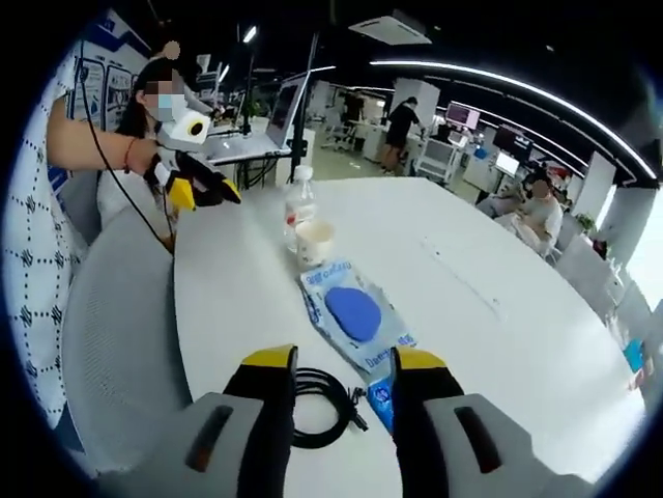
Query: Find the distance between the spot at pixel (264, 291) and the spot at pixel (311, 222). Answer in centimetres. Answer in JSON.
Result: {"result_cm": 15.3}
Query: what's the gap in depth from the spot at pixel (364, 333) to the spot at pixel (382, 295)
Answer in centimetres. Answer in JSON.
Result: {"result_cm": 6.3}
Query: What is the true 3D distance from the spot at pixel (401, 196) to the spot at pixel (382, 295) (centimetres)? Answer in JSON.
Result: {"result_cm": 55.0}
